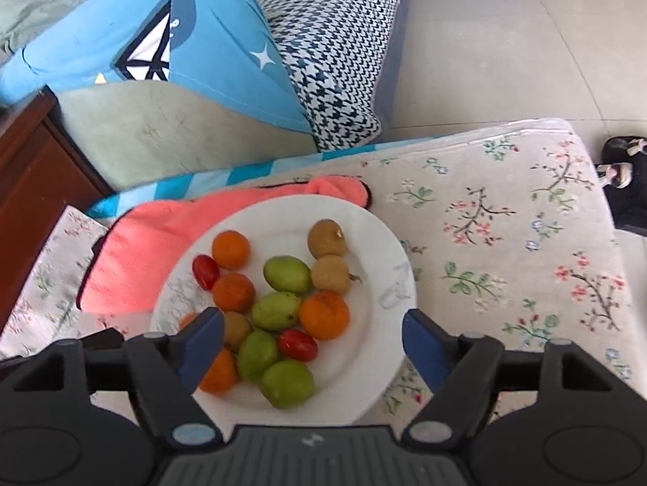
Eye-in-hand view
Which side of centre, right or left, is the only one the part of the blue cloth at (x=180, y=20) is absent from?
right
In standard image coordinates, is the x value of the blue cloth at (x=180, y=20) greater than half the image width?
no
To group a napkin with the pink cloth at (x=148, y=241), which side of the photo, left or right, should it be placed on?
left
